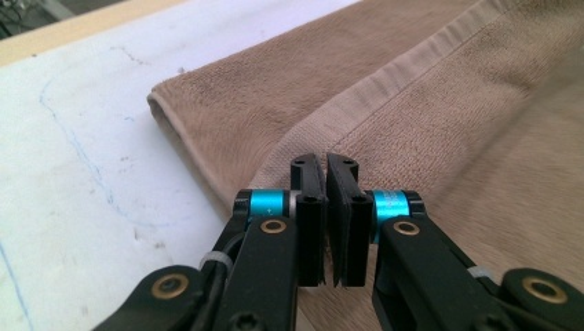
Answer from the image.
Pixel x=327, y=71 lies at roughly 23 centimetres from the camera.
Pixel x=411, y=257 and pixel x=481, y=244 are 13 centimetres apart.
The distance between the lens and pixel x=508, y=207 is 18 centimetres.
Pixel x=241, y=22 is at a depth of 28 centimetres.
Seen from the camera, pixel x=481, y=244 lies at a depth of 16 centimetres.
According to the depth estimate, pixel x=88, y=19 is 27 centimetres from the camera.
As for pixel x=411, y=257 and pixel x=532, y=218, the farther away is pixel x=532, y=218.
